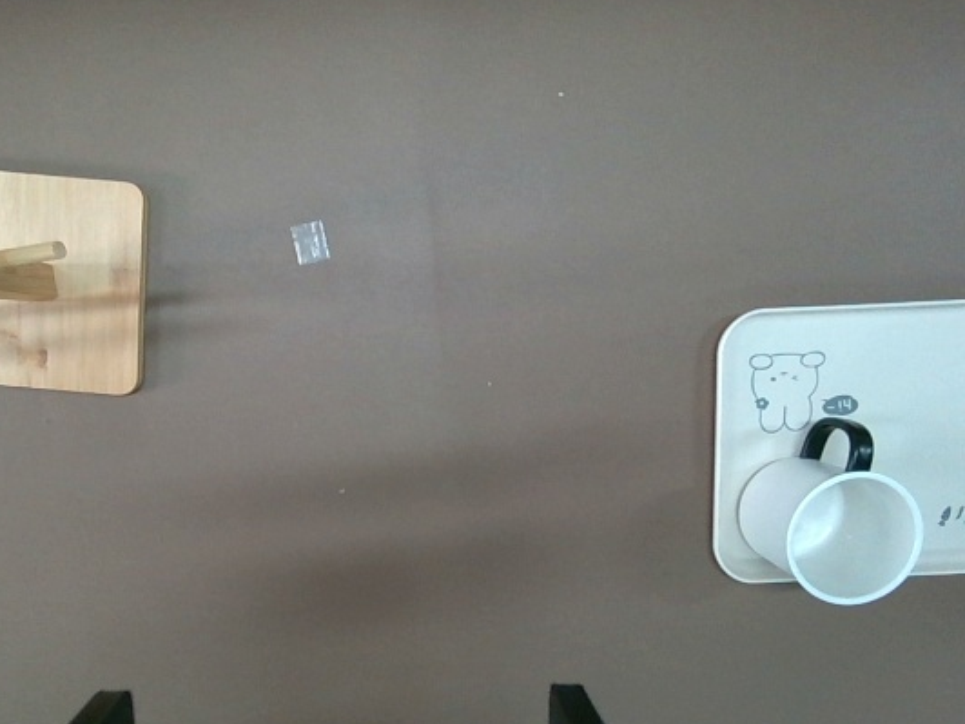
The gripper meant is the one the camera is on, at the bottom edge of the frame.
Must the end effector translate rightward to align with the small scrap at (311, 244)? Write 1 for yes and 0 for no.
0

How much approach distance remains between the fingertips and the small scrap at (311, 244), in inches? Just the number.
15.2

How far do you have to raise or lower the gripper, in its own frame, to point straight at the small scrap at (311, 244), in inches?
6.9 up

